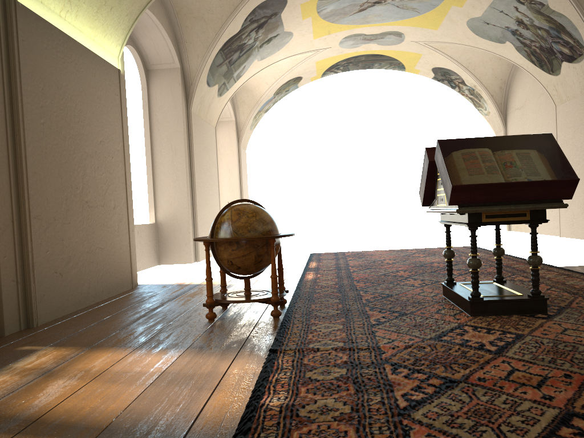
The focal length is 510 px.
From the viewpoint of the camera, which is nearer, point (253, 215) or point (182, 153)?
point (253, 215)

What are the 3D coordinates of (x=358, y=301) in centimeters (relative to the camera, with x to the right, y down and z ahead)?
(88, 96, 668)

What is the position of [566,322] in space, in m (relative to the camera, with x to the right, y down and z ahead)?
(2.69, 0.91, 4.95)

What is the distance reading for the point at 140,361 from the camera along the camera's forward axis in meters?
4.46

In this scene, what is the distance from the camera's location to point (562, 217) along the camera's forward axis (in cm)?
1607

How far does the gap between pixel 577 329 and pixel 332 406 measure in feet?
9.29

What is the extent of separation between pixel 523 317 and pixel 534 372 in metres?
1.82

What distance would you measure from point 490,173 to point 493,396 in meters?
2.72

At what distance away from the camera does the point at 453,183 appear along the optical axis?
514 cm

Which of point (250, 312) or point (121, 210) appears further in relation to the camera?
point (121, 210)

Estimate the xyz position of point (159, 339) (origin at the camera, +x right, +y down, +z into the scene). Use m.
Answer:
(-1.37, 1.14, 5.24)

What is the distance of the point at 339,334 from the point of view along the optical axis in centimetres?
495

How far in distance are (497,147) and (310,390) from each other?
3.54m

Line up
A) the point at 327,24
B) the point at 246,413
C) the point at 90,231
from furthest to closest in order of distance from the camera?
the point at 327,24
the point at 90,231
the point at 246,413

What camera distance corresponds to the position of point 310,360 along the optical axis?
13.6 feet

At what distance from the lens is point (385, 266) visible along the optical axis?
411 inches

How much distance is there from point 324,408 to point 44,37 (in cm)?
620

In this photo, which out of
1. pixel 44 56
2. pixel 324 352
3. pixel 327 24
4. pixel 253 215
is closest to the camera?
pixel 324 352

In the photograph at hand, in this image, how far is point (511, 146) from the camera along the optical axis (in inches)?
216

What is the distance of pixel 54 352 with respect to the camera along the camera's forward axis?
193 inches

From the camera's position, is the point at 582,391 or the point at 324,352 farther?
the point at 324,352

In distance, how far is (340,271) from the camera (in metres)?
9.95

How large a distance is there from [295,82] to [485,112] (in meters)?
8.30
